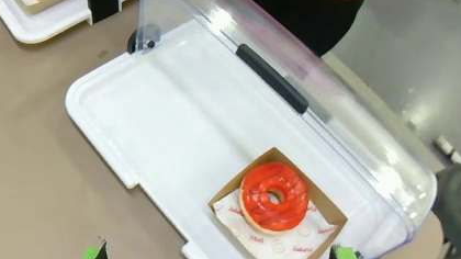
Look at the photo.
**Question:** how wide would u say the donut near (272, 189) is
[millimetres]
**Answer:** about 91 millimetres

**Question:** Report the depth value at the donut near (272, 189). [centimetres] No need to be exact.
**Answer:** about 50 centimetres

